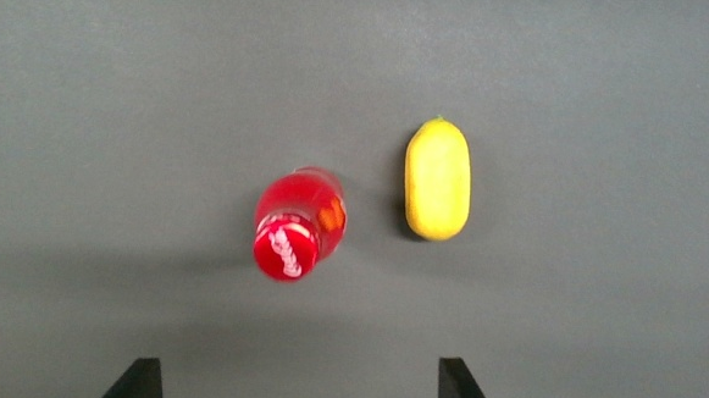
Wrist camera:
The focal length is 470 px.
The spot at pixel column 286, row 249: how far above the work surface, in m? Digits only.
0.186

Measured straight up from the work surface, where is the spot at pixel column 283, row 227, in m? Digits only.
0.183

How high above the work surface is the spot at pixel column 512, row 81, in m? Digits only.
0.000

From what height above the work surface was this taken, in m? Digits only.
0.370

